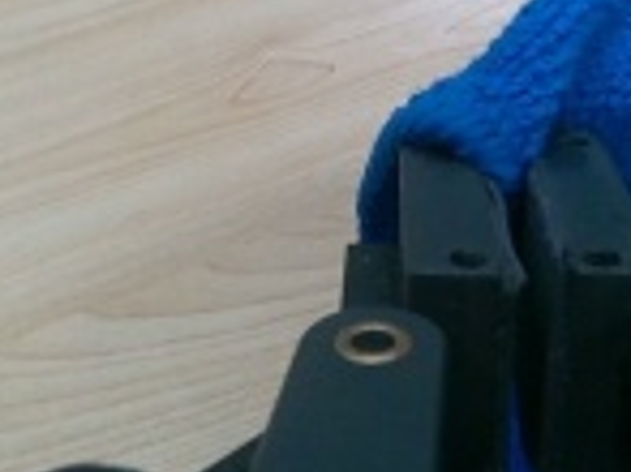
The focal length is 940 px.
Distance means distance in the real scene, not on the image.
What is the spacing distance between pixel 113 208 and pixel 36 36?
7.8cm

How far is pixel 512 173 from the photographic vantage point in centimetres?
9.4

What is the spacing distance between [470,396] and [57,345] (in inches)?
6.59

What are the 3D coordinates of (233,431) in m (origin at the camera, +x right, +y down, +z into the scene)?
(-0.017, 0.042, 0.212)

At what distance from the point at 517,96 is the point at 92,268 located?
16.5 cm

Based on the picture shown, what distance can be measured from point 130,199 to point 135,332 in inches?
1.61

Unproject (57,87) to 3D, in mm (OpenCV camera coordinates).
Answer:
(-75, -44, 280)

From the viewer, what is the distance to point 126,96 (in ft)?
0.902

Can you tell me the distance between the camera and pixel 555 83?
96 mm

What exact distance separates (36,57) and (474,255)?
0.237 meters

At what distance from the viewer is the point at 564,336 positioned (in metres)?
0.076

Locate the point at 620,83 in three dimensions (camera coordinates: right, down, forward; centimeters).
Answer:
(3.4, -1.7, 10.0)

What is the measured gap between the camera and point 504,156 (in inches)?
3.73

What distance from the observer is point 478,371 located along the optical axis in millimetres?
79

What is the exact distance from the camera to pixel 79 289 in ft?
0.779

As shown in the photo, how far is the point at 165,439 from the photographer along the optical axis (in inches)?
8.35

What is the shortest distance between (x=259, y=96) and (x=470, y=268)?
0.646ft

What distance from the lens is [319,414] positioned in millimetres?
65
